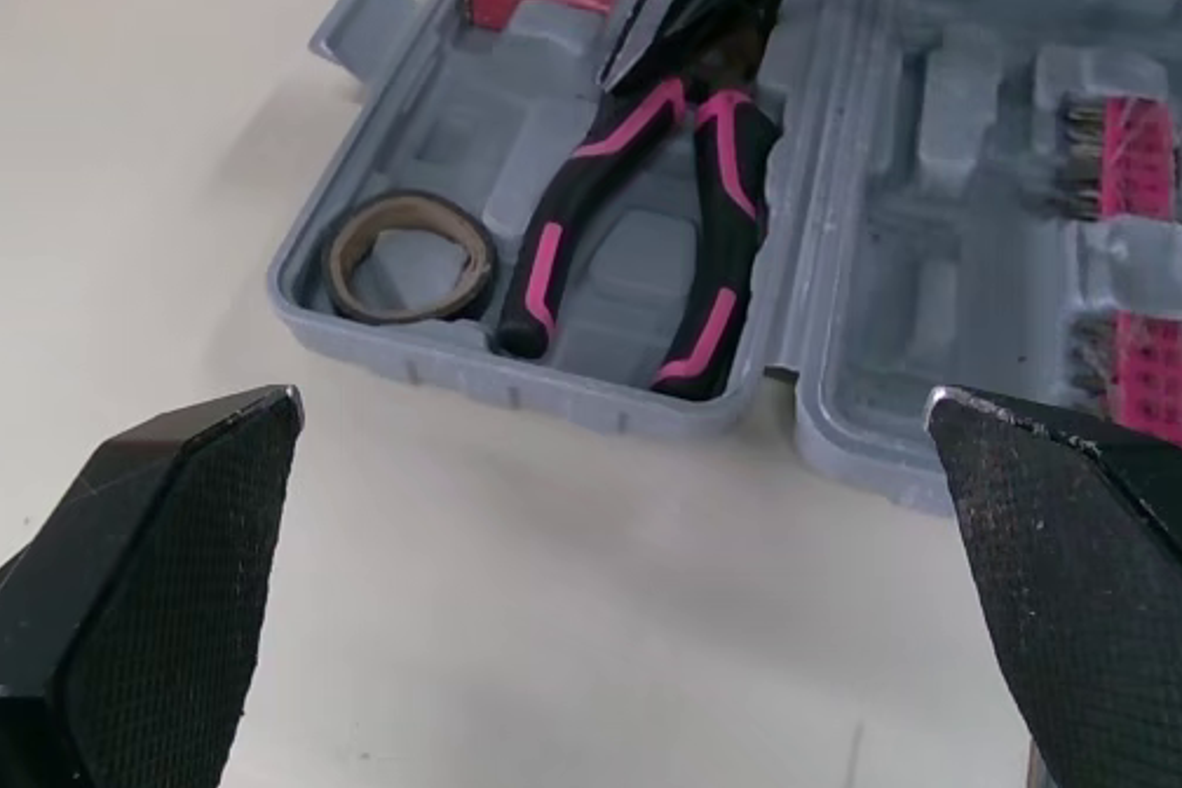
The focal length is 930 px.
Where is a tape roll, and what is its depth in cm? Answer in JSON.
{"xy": [423, 212], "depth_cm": 24.3}
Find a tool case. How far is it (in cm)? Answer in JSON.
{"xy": [918, 266], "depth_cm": 23.5}
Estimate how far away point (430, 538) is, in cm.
20.4
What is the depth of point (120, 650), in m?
0.06
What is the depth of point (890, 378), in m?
0.22
